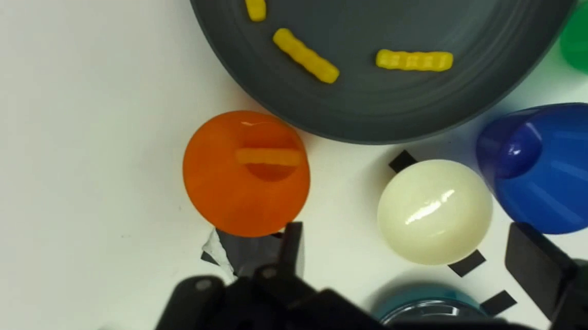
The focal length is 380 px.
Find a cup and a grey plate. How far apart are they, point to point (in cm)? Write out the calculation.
Cup: at (556, 149), depth ≈ 28.6 cm
Grey plate: at (384, 105), depth ≈ 28.1 cm
Offset in the image plane ≈ 13.4 cm
Depth offset = 28.6 − 28.1 = 0.5 cm
Distance = √(offset in the image plane² + depth offset²) = √(13.4² + 0.5²) = 13.4 cm
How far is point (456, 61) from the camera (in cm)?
27.3
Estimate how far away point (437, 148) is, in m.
0.301
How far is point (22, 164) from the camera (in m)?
0.314
